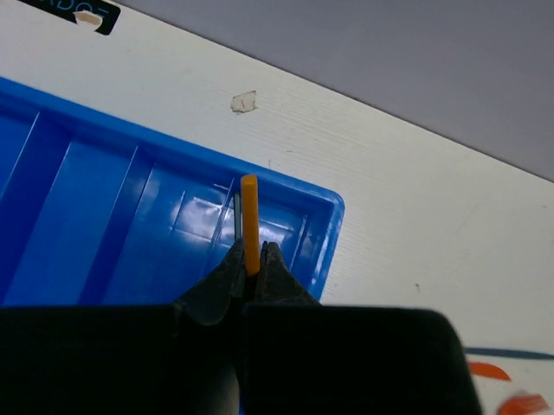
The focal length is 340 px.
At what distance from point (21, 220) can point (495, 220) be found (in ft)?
1.560

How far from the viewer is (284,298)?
0.273ft

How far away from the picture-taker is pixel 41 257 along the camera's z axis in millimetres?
311

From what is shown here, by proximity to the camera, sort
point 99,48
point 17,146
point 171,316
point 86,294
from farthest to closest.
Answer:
point 99,48 → point 17,146 → point 86,294 → point 171,316

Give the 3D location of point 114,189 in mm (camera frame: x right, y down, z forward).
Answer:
(-150, -20, 326)

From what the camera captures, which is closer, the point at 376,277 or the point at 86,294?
the point at 86,294

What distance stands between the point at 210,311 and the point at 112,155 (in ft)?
0.982

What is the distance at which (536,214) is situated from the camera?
15.05 inches

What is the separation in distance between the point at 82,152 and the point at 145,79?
96 mm

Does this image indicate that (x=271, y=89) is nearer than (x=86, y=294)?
No

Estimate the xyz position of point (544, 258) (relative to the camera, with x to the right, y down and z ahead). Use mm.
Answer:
(307, 54, 378)

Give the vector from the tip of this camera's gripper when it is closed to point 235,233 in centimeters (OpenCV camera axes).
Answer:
(-2.9, 0.6, 18.2)

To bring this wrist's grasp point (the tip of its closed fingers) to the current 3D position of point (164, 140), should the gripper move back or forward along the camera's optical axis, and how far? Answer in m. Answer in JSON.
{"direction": "forward", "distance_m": 0.106}

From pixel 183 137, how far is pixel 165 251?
11.4 centimetres

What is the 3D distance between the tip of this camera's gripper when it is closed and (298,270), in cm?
16.4

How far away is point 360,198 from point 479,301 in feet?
0.560

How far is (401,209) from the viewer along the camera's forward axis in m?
0.363

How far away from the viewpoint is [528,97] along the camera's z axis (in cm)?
35.0

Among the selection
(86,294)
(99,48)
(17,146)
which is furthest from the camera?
(99,48)

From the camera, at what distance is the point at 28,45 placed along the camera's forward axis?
0.333m

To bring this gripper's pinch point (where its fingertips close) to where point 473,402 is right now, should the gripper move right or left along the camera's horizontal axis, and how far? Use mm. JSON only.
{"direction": "right", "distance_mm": 23}

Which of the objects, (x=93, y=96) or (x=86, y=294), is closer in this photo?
(x=86, y=294)

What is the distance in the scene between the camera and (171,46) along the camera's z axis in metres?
0.351

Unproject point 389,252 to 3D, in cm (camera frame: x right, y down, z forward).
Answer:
(12.5, 4.3, 35.6)

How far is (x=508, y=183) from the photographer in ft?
1.255

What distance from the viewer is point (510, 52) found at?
1.120ft

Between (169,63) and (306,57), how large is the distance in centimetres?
14.3
